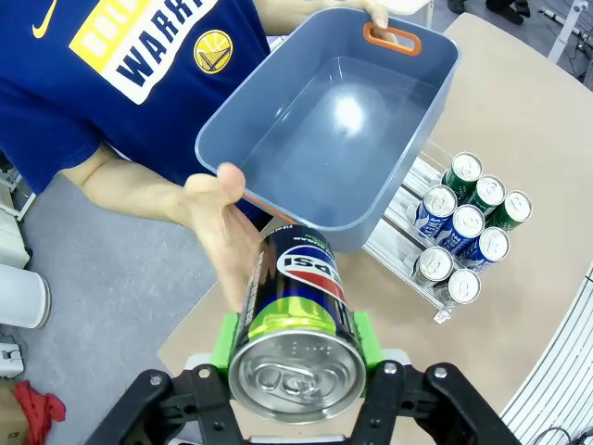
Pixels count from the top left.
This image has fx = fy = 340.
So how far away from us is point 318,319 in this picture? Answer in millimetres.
roughly 108 millimetres
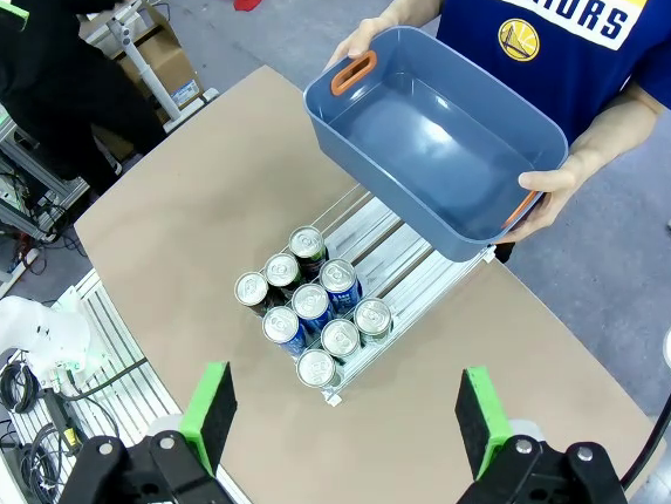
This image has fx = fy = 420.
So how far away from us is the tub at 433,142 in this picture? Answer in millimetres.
roughly 549 millimetres
